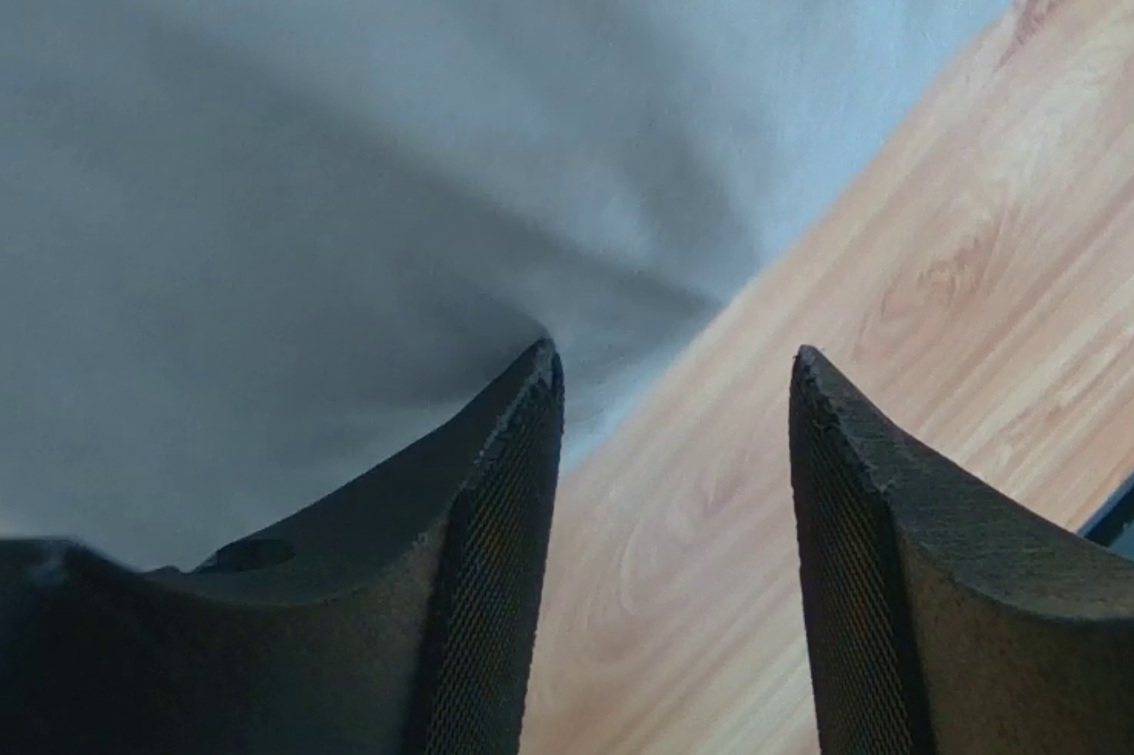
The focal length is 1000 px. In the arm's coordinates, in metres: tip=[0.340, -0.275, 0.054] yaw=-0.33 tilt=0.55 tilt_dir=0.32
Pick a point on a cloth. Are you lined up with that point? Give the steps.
Cloth: pixel (305, 31)
Where the gripper would land: (561, 220)
Error right in the picture ≈ -0.039 m
Error up in the picture ≈ 0.046 m
Picture right, in the arm's axes = (cos(yaw), sin(yaw)) = (cos(-0.33), sin(-0.33)) = (0.946, -0.324)
Picture up, in the arm's axes = (-sin(yaw), cos(yaw)) = (0.324, 0.946)
Move = error right × picture right + error up × picture up = -0.039 × (0.946, -0.324) + 0.046 × (0.324, 0.946) = (-0.022, 0.056) m
Target = tip + move = (0.340, -0.275) + (-0.022, 0.056) = (0.318, -0.219) m
Length of the move = √((-0.022)² + 0.056²) = 0.060 m
Lined up (within 0.02 m)? 0.060 ≥ 0.02, so no
